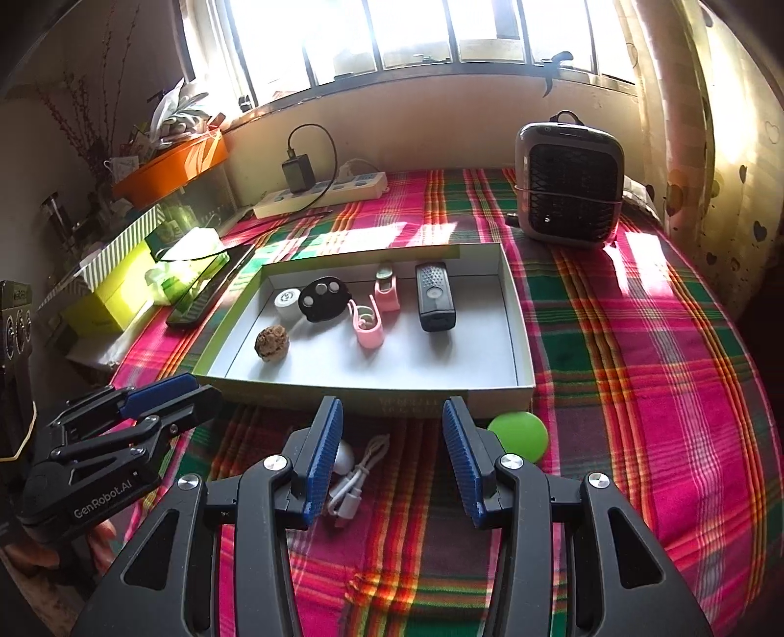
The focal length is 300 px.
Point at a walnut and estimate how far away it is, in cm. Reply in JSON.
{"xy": [272, 342], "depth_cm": 22.4}
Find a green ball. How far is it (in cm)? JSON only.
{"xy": [521, 435], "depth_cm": 13.6}
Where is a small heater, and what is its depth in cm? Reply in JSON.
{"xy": [569, 182], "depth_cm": 23.1}
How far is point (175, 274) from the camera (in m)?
0.352
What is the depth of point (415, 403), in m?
0.170
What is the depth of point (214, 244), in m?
0.403
